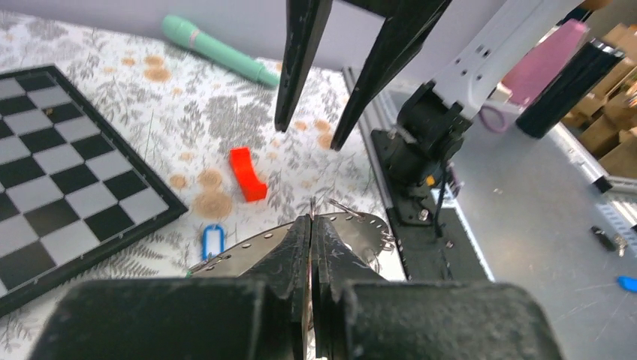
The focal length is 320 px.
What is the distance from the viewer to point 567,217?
570 mm

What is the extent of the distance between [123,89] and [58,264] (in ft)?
0.982

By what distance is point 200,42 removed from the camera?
0.574 m

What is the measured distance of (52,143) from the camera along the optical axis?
36.5cm

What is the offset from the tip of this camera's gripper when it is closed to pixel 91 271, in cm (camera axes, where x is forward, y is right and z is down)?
(15.9, -21.9, 6.6)

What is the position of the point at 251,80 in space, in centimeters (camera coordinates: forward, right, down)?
(58.7, -12.5, -18.8)

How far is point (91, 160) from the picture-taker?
36.5 centimetres

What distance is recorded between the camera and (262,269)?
0.083 metres

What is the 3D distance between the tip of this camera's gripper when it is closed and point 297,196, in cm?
29.1

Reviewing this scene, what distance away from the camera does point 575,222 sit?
566 millimetres

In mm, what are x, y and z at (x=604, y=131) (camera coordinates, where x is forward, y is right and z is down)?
(2678, 2384, -435)

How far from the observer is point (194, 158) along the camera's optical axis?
434mm

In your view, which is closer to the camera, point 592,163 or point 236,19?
point 236,19

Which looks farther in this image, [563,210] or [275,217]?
[563,210]

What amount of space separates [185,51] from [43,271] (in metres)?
0.449

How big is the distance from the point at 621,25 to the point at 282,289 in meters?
4.361

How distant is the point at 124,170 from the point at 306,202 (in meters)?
0.221

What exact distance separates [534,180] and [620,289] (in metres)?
0.218

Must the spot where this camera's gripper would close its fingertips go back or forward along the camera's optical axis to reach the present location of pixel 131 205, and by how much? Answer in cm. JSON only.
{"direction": "forward", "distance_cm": 19.4}

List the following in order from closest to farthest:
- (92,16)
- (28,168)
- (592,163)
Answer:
(28,168), (92,16), (592,163)

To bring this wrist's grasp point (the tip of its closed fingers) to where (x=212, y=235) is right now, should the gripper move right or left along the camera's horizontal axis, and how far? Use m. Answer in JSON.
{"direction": "left", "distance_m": 0.118}

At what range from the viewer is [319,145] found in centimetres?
52.0

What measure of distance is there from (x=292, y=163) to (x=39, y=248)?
0.981 ft

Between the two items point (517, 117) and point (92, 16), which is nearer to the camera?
point (92, 16)

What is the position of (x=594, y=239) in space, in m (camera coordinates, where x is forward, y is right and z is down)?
(0.548, 0.471, 0.097)

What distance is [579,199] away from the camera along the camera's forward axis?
61.7cm

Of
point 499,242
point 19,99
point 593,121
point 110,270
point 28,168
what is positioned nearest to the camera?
point 110,270
